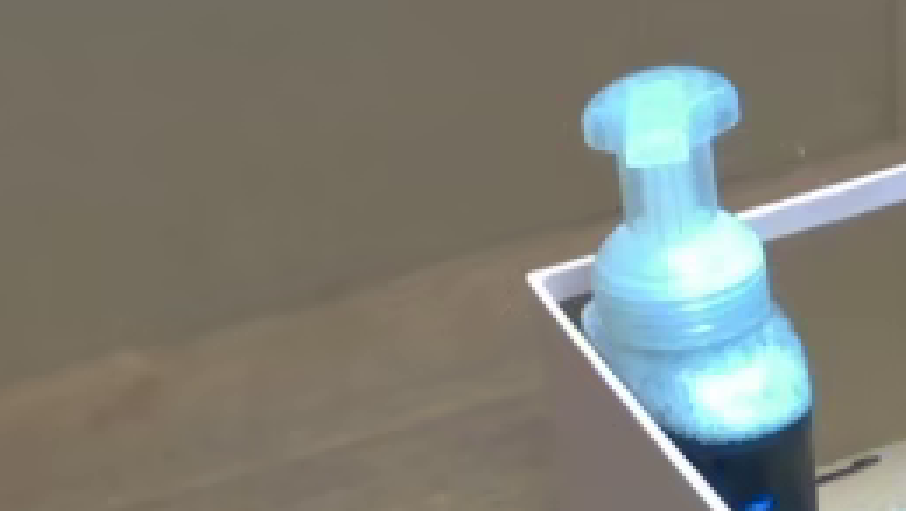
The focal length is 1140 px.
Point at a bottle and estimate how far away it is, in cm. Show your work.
Location: (687, 330)
Opposite edges: (611, 367), (787, 321)
Apparent size = √((787 - 611)² + (367 - 321)²) = 182 px
Physical size ≈ 4.4 cm
Depth = focal length × physical size / apparent size = 1140 × 4.4 / 182 = 27.6 cm
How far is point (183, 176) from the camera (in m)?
0.576
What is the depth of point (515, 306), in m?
0.564
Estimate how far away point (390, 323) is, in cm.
57.9
